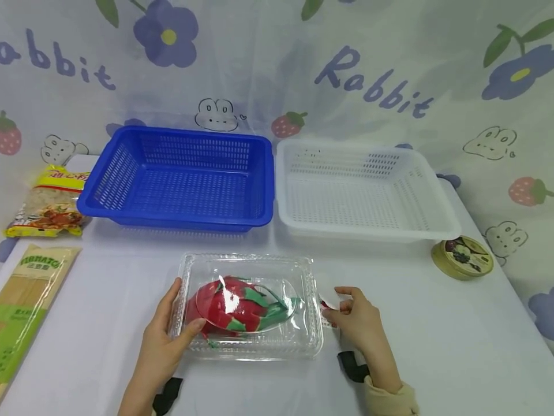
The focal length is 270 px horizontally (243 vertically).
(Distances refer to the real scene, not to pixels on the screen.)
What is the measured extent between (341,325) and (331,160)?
1.353 feet

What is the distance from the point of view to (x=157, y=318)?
0.34 meters

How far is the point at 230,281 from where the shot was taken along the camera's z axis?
43.5 centimetres

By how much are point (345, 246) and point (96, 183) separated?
1.695 feet

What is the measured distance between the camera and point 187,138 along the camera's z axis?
1.971 ft

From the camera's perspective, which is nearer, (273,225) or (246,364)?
(246,364)

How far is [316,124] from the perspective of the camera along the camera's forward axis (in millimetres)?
603

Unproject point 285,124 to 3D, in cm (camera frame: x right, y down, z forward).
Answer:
(1.6, -20.1, 58.2)

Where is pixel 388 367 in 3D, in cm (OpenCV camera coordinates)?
(15.0, 24.1, 38.2)

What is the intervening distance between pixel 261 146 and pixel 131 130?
0.29m

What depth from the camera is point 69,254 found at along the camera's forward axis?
0.46 meters

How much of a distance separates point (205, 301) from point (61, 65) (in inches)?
21.02

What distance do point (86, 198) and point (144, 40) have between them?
0.31 meters

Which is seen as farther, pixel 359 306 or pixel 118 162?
pixel 118 162

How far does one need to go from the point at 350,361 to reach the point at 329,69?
550 millimetres

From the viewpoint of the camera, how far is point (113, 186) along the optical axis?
0.52m

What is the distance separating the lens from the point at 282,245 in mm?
566

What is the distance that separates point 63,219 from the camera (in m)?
0.46

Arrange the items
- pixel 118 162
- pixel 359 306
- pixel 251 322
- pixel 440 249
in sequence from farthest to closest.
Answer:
pixel 440 249 > pixel 118 162 > pixel 359 306 > pixel 251 322

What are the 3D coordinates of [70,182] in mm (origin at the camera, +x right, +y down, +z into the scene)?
(-412, -56, 495)

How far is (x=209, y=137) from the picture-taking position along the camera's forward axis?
605 millimetres

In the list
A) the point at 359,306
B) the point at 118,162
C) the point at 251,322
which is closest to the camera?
the point at 251,322

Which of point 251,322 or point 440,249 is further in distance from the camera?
point 440,249
